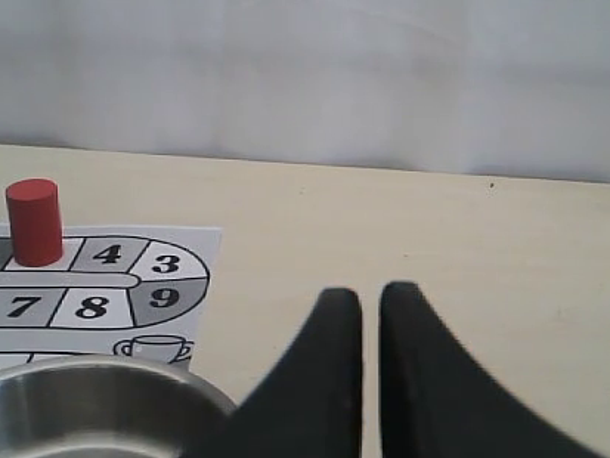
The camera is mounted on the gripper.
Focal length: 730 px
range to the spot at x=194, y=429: 0.382 metres.
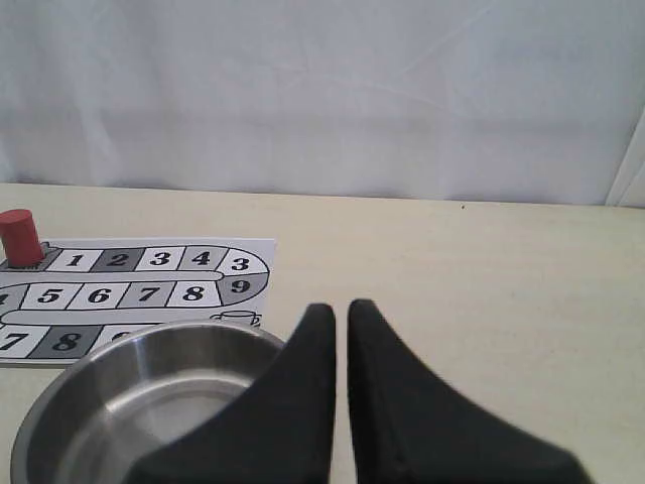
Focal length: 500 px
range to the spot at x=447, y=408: 0.069 metres.
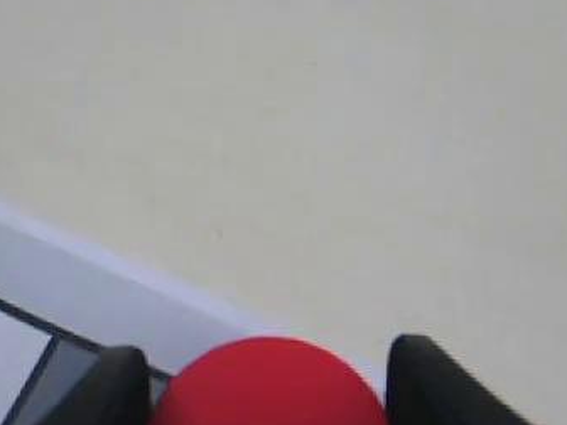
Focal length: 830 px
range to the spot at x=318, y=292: 0.179 metres.
